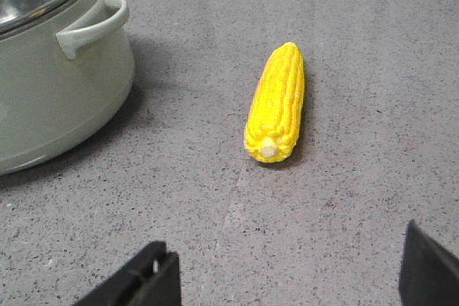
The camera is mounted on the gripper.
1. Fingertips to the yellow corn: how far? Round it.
approx. 10 inches
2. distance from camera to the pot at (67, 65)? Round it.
approx. 14 inches
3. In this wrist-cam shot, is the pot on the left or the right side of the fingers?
left
